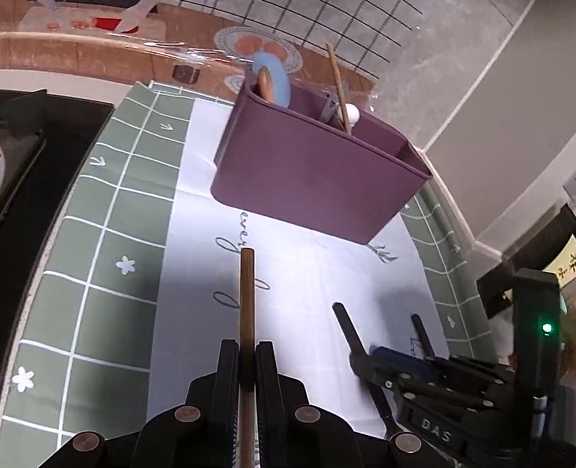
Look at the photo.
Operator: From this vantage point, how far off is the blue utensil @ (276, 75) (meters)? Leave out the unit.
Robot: 0.263
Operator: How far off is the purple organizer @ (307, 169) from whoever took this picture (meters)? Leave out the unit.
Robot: 0.269
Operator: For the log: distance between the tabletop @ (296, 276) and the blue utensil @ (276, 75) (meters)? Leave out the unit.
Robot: 0.176
